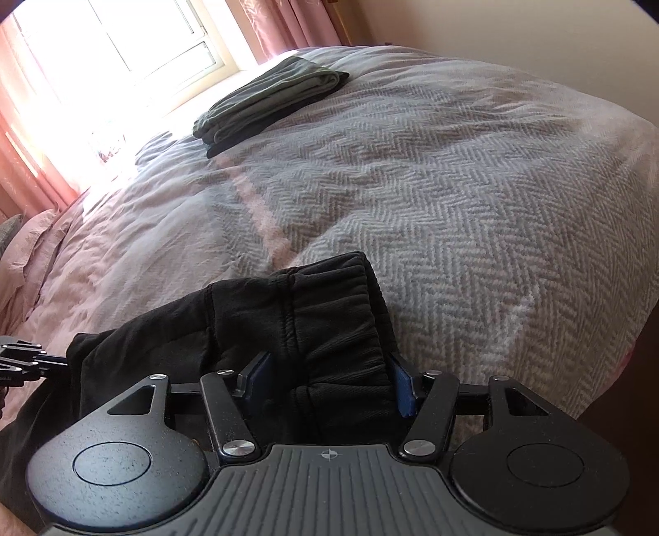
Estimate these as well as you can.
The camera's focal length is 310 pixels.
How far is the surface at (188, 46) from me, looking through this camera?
1.708 metres.
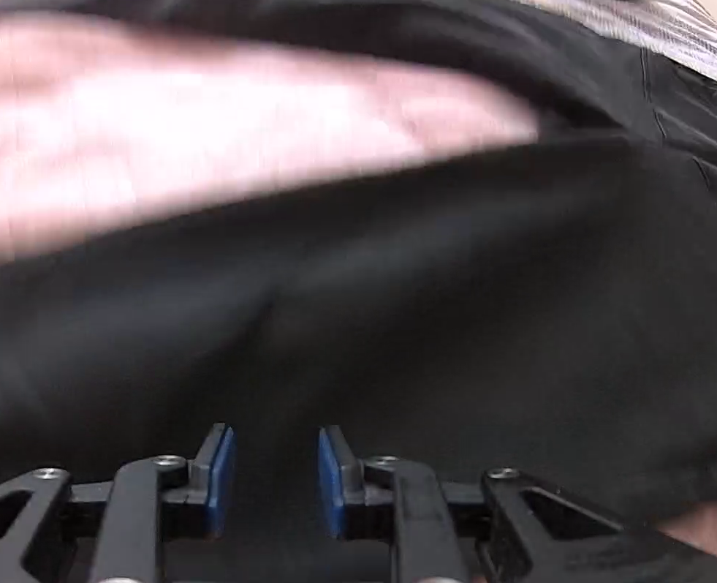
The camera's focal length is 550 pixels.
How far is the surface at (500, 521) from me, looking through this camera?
0.083 metres.
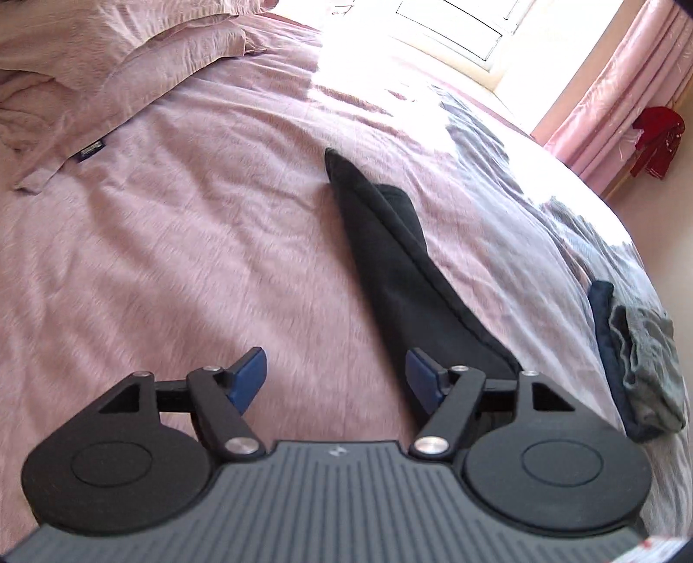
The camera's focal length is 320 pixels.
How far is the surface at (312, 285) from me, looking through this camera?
0.237 metres.
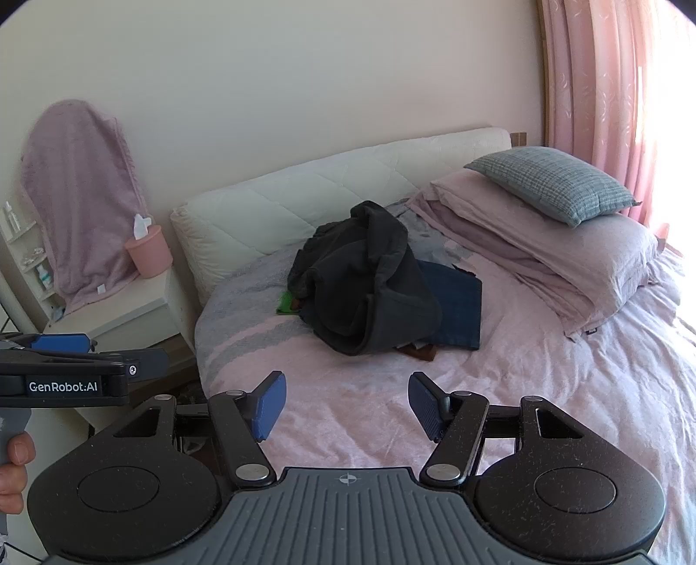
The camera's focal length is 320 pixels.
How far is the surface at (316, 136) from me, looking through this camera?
1.060 metres.
